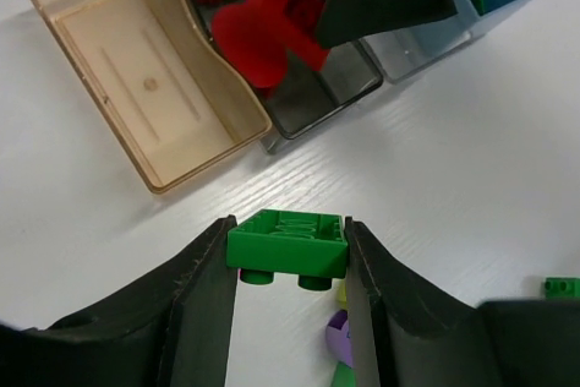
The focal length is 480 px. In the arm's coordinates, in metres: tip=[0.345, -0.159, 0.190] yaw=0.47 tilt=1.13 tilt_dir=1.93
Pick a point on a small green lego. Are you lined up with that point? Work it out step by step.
Small green lego: pixel (558, 288)
Where the gripper would land if lowered vertically: (290, 229)
Offset right in the picture ≈ 0.249 m
Offset up in the picture ≈ -0.019 m
Picture right, in the arm's axes = (cos(yaw), sin(yaw)) = (cos(0.47), sin(0.47)) = (0.892, 0.453)
Picture up, in the arm's axes = (-sin(yaw), cos(yaw)) = (-0.453, 0.892)
Move = offset right × picture right + offset up × picture up = 0.249 × (0.892, 0.453) + (-0.019) × (-0.453, 0.892) = (0.231, 0.096) m
Goal = tip + move = (0.345, -0.159) + (0.231, 0.096) = (0.576, -0.063) m
Length of the move = √(0.231² + 0.096²) = 0.250 m
Lined up (within 0.02 m)? 0.250 ≥ 0.02, so no
